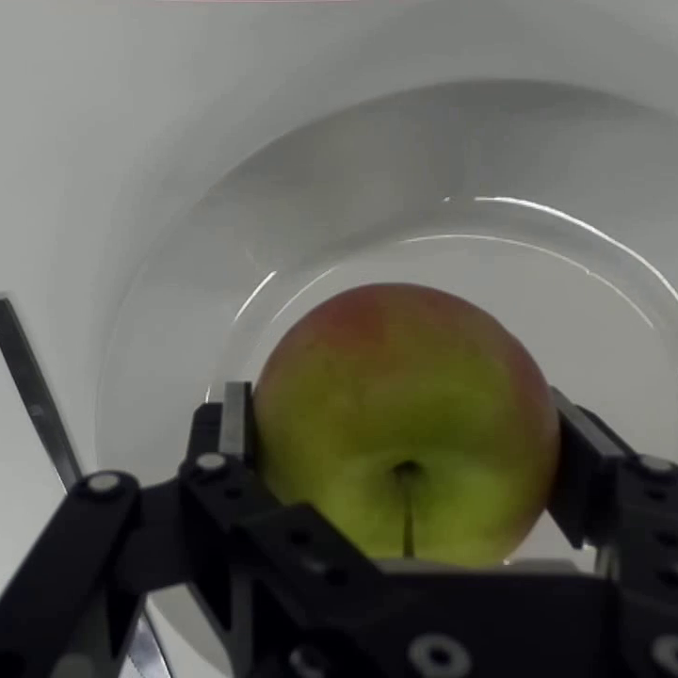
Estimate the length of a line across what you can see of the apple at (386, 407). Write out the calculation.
True size ≈ 6.7 cm
Edges: (281, 340), (544, 508)
Size in pixels = √((544 − 281)² + (508 − 340)²) = 312 px
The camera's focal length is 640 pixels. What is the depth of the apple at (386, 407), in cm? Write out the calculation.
Depth = focal length × true size ÷ size in pixels = 640 × 6.7 ÷ 312 = 13.7 cm
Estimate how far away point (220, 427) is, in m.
0.143
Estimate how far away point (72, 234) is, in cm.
24.6
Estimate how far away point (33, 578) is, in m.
0.092
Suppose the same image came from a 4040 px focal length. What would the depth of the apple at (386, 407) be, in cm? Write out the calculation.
Depth = focal length × true size ÷ size in pixels = 4040 × 6.7 ÷ 312 = 86.8 cm
